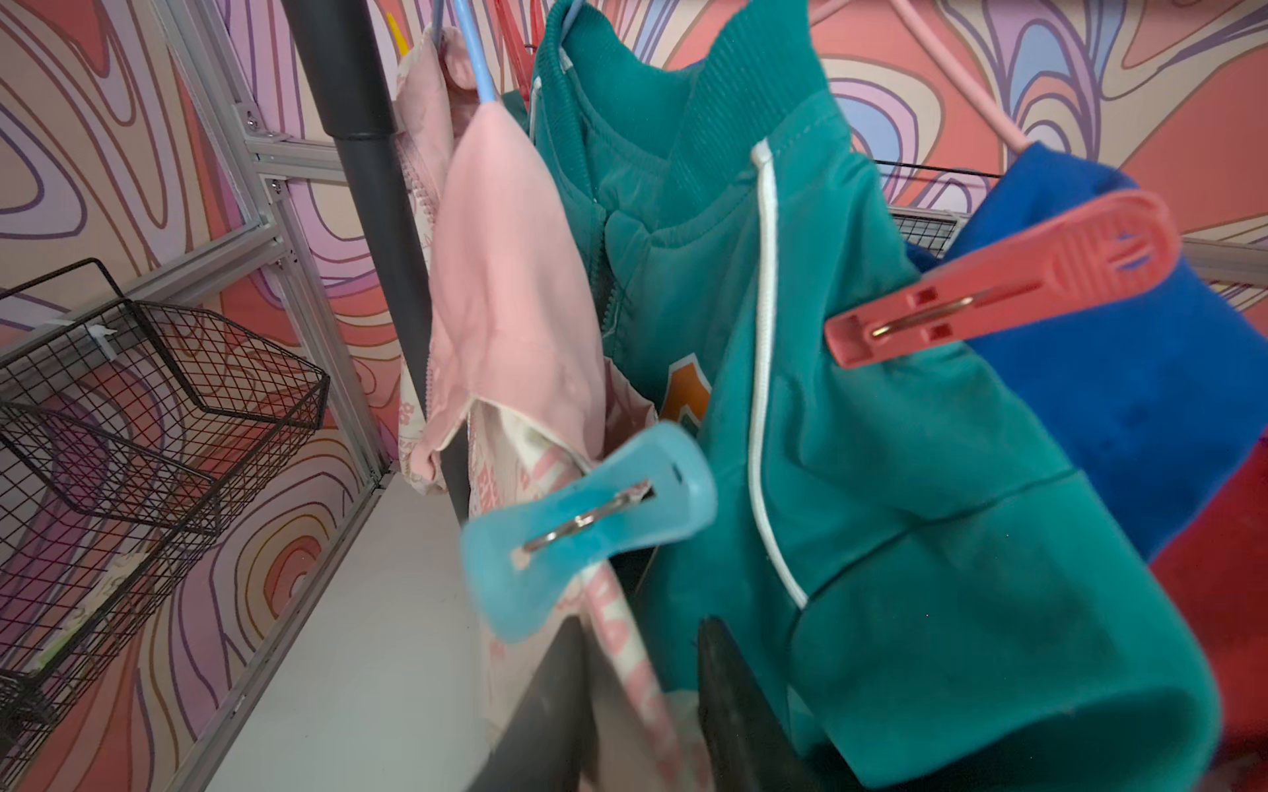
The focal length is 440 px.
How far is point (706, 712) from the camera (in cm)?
7.8
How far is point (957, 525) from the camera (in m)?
0.10
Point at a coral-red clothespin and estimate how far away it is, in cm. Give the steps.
Location: (1090, 259)
Edge pixels: (985, 248), (1018, 325)
Apparent size = √((1018 - 985)² + (325 - 248)²) = 84 px
True size ≈ 1.6 cm
Distance = focal length × true size / apparent size = 440 × 1.6 / 84 = 8.4 cm
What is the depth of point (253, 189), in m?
0.48
